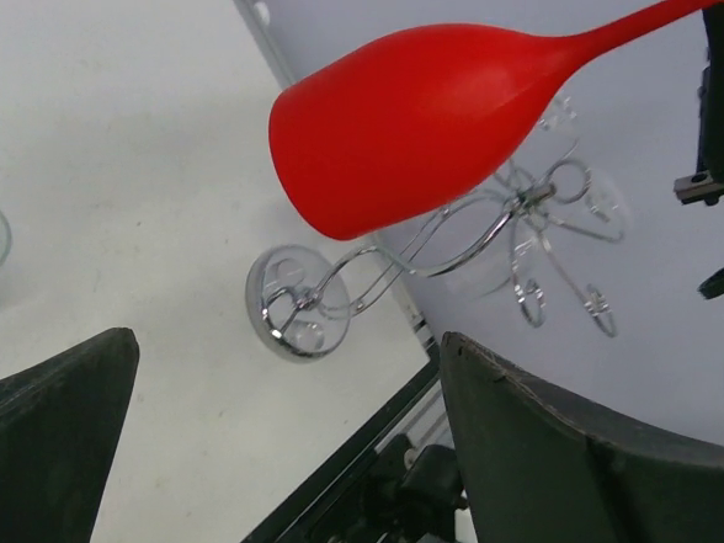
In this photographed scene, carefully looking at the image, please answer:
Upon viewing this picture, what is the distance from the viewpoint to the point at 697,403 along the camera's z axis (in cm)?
71.4

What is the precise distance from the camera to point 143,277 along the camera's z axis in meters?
0.534

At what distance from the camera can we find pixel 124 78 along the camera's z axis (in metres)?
0.596

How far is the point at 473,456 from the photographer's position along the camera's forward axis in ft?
0.397

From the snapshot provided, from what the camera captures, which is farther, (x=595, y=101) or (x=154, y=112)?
(x=595, y=101)

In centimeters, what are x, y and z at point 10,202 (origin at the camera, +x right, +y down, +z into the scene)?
(-32.9, -6.5, 46.6)

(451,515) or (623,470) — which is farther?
(451,515)

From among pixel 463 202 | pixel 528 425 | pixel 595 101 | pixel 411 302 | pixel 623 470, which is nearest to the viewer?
pixel 623 470

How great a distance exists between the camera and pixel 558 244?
0.736 m

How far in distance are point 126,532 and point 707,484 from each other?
508 mm

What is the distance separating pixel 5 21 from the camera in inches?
20.34

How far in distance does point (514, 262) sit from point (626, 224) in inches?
5.72

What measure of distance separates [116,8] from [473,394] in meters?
0.686

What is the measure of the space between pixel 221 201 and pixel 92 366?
544 mm

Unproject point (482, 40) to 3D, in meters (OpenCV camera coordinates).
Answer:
(0.044, -0.086, 0.204)

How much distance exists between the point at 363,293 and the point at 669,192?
0.382 m

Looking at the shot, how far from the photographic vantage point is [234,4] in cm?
76.7

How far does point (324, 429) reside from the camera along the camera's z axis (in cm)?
63.3

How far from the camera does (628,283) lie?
707mm

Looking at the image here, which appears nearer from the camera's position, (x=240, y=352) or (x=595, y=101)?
(x=240, y=352)

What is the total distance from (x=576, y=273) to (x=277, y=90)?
48.5 cm

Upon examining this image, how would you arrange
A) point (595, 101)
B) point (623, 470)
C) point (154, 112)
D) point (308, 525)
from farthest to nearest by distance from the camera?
point (595, 101), point (154, 112), point (308, 525), point (623, 470)

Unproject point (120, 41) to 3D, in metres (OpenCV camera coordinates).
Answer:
(-0.287, -0.274, 0.606)
